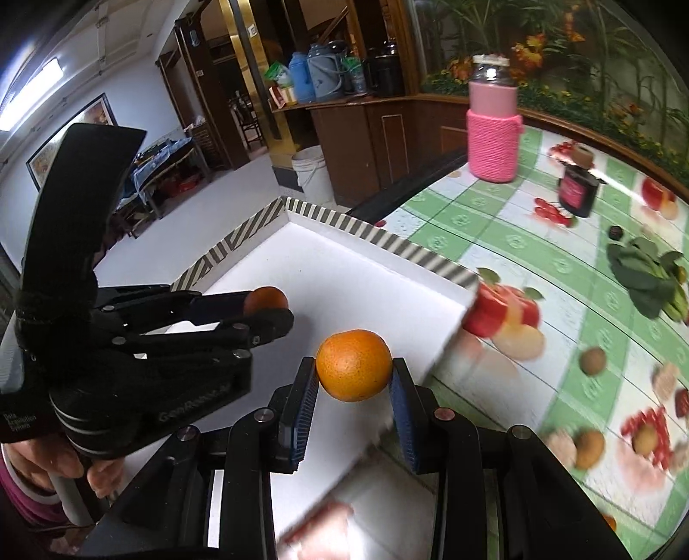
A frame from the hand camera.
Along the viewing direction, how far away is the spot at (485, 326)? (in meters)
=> The spot at (485, 326) has a depth from the camera of 0.187 m.
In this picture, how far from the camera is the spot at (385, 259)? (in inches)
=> The spot at (385, 259) appears at a camera distance of 9.0 in.
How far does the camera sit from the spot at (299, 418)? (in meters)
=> The spot at (299, 418) is at a depth of 0.078 m.
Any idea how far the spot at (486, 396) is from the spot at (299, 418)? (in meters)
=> Going straight from the spot at (486, 396) to the spot at (299, 418) covers 0.135 m.
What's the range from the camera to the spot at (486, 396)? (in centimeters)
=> Looking through the camera, the spot at (486, 396) is about 15.4 cm away.
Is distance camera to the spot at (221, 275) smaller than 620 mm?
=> Yes
